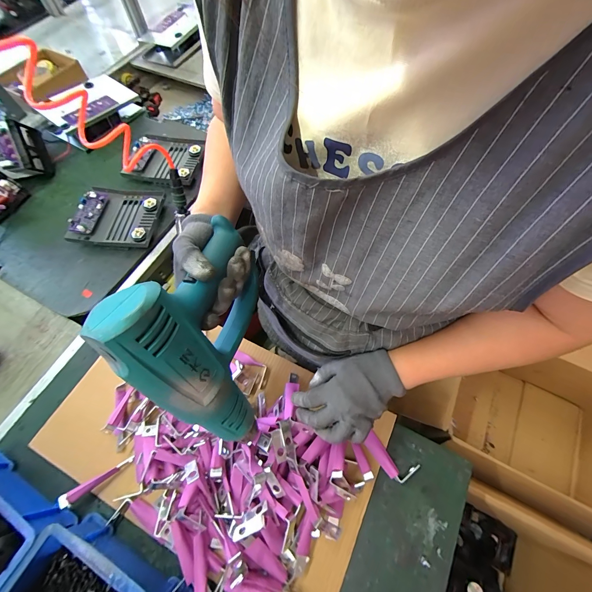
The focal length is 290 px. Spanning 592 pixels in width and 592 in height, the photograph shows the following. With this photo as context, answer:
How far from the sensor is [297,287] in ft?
1.229

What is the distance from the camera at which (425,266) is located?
20.5 centimetres

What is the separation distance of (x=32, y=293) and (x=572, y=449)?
129.7 centimetres

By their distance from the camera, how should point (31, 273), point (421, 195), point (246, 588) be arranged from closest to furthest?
point (421, 195)
point (246, 588)
point (31, 273)

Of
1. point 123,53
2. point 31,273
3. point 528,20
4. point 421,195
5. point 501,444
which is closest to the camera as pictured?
point 528,20

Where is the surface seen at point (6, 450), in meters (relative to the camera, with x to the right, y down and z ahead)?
(-0.470, 0.251, 0.463)

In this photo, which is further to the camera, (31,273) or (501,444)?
(501,444)

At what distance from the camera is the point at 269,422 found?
1.326 feet

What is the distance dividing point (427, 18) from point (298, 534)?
523 millimetres

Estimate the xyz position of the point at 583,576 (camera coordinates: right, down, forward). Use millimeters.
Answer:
(540, 526, 535)

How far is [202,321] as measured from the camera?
30.4cm

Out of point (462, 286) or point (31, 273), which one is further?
point (31, 273)

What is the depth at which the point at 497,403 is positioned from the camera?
0.761 m

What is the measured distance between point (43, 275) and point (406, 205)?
0.738 meters

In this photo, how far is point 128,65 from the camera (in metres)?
0.997

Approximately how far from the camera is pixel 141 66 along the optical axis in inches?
38.42

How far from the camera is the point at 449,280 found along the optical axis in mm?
203

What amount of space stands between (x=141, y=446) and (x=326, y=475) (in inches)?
11.00

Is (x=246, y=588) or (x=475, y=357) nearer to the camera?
(x=475, y=357)

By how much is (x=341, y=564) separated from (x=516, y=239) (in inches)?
18.14

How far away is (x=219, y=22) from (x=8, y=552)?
0.585m

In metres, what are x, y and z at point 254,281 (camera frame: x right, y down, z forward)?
(-0.053, -0.018, 0.364)

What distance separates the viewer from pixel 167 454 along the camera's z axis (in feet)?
1.361
